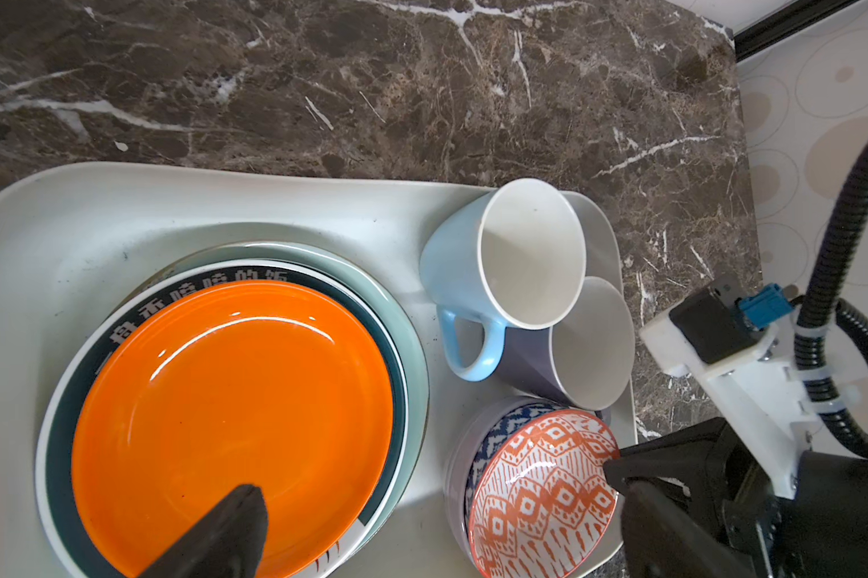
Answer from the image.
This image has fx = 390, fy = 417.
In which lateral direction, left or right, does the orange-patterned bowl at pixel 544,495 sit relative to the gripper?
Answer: Right
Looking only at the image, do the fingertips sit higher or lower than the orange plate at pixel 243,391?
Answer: Lower
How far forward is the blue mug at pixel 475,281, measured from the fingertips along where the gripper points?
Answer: 13.2 centimetres
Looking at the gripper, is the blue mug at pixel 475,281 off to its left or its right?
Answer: Right
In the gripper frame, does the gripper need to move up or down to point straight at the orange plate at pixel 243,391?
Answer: Down
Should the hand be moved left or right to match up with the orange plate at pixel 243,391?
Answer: Left
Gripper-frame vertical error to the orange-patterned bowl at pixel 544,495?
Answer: Down 16.0 centimetres
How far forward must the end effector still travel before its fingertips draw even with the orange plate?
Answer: 10.4 centimetres
